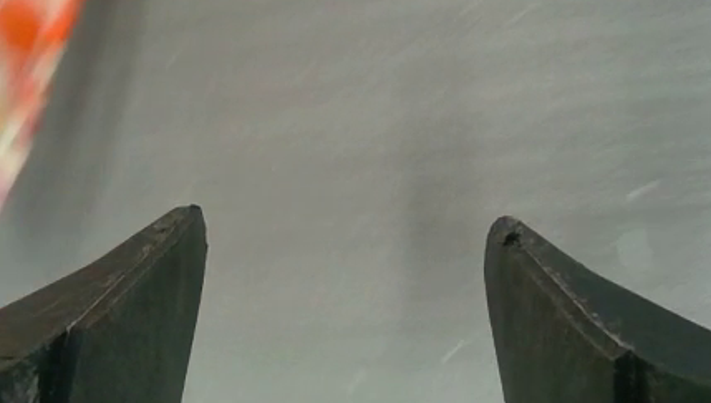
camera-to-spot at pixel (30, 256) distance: 379 mm
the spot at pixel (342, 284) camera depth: 326 mm
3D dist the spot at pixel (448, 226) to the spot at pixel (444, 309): 35 mm
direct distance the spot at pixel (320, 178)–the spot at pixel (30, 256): 166 mm
